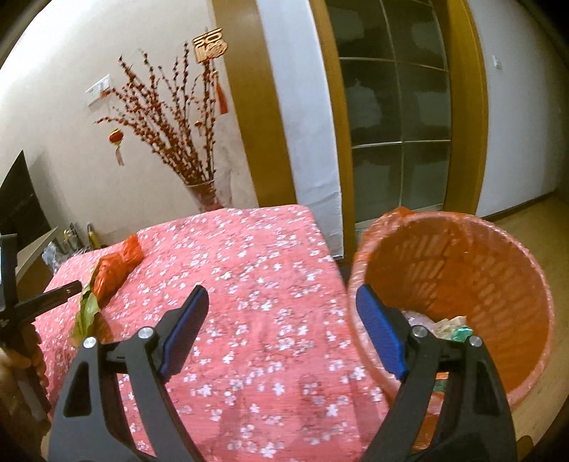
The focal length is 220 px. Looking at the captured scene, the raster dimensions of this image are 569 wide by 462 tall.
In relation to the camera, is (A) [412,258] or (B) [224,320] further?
(A) [412,258]

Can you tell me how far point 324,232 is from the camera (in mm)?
1053

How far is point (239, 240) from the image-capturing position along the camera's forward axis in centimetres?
31.8

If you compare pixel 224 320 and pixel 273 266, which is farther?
pixel 273 266

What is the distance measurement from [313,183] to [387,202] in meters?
0.708

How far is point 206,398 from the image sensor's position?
136 millimetres

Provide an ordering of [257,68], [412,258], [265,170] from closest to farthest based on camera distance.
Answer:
[412,258] < [257,68] < [265,170]

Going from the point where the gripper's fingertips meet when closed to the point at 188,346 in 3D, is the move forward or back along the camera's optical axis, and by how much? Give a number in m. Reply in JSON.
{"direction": "back", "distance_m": 0.049}

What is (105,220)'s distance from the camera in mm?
912

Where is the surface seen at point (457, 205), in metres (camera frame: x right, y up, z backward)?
(1.259, 0.192, -1.202)

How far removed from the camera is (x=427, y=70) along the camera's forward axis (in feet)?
2.752

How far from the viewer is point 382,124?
1.053 meters

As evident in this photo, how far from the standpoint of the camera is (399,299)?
1.056 feet

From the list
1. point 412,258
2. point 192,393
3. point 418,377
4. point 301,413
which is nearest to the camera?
point 418,377

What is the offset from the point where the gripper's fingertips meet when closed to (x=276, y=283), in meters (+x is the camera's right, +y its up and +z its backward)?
(-0.008, -0.021, -0.111)

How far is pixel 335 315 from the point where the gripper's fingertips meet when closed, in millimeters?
91

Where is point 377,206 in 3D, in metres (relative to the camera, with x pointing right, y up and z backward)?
(0.624, 0.171, -1.346)

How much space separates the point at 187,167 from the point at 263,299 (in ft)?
1.443

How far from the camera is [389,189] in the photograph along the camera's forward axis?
1281mm

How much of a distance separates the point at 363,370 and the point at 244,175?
32.72 inches

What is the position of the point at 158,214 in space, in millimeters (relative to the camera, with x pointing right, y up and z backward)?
(-609, 86, -941)

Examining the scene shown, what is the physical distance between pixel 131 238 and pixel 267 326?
11.81 inches

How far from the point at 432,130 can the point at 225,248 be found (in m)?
1.468

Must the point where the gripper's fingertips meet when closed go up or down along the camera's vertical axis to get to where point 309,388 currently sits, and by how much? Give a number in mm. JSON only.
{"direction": "down", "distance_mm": 84}

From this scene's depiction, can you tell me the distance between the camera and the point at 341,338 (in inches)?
6.76

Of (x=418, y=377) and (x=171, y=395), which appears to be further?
(x=171, y=395)

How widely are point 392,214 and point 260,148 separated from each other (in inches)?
25.57
